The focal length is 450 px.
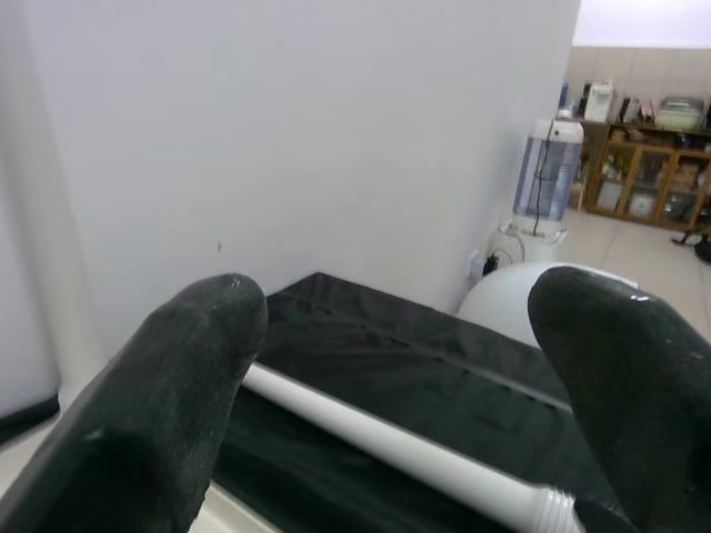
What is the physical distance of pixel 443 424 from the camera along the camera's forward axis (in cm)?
49.9

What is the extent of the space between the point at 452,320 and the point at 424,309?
0.053 meters

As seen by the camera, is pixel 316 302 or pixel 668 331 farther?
pixel 316 302

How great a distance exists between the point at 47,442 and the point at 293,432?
44.2cm

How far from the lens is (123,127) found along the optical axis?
437 millimetres

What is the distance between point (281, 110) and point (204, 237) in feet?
0.655

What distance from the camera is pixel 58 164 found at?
39.8 centimetres

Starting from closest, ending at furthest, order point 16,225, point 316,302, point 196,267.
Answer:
1. point 16,225
2. point 196,267
3. point 316,302

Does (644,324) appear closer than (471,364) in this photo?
Yes

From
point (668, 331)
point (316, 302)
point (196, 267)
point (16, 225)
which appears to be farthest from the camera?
point (316, 302)

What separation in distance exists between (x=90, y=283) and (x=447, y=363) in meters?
0.437

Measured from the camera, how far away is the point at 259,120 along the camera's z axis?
1.893 ft

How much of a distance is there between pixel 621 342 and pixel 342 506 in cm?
38.0

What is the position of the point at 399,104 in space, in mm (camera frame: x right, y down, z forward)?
(73, -300, 835)

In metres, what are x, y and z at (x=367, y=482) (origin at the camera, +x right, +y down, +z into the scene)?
(0.006, 0.201, 0.416)

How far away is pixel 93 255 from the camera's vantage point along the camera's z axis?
450 mm

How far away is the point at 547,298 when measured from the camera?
0.093 metres

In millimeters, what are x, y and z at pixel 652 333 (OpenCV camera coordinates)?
(46, 11, 70)

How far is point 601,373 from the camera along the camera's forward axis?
0.078 meters

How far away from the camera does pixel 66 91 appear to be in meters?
0.387

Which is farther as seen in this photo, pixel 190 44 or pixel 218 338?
pixel 190 44

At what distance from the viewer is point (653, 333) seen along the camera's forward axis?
6.9cm

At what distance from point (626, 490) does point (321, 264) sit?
72.2 centimetres
